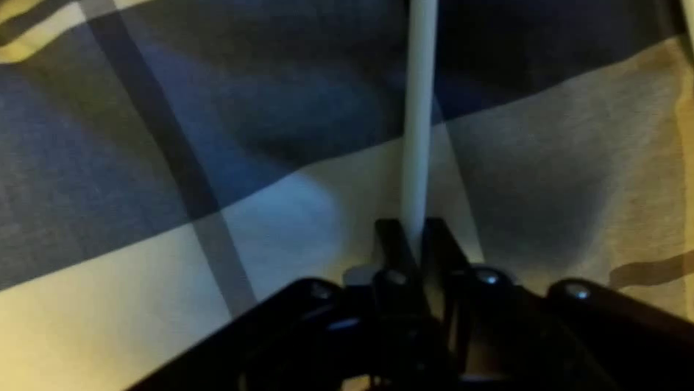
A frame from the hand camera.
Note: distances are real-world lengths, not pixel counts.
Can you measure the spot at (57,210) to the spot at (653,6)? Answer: 17.5 centimeters.
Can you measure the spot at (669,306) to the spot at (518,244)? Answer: 6.3 centimeters.
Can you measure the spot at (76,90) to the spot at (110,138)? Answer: 1.5 centimeters.
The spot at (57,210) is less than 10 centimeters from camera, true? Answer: Nope.
